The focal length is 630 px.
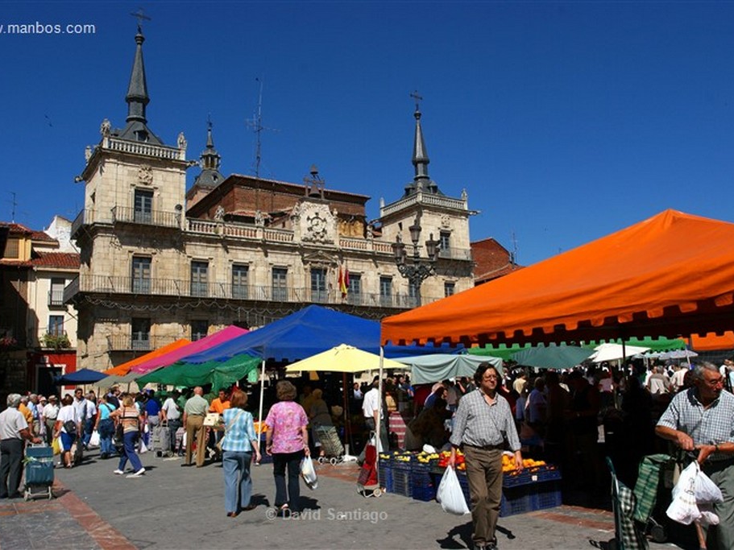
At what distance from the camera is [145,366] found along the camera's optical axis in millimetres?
20573

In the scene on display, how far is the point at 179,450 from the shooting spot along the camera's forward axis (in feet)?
50.5

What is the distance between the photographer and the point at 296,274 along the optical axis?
39.8 metres

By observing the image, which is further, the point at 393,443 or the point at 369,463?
the point at 393,443

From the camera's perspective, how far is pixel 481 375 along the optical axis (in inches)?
228

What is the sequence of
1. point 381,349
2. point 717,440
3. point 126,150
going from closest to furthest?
point 717,440
point 381,349
point 126,150

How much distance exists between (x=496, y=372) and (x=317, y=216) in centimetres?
3581

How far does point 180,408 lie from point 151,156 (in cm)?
2252

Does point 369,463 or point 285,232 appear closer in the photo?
point 369,463

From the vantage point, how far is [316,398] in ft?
41.1

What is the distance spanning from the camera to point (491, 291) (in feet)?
25.8

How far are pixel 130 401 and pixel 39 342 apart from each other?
32.4 m

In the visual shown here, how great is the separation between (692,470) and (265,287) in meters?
35.1

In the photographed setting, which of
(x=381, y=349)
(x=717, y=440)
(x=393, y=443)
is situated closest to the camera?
(x=717, y=440)

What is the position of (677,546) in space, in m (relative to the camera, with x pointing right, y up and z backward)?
(2.66, -2.32, -5.41)

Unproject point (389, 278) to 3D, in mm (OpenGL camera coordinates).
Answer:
(1550, -221, -43407)

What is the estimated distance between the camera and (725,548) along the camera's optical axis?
174 inches

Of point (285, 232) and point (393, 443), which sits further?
point (285, 232)

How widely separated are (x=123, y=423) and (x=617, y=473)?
8.71 metres

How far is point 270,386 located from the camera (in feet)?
64.0

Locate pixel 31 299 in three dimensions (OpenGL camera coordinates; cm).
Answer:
(-2197, -163, -4127)

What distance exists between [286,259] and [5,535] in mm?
32830

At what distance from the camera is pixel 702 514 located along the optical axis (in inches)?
177
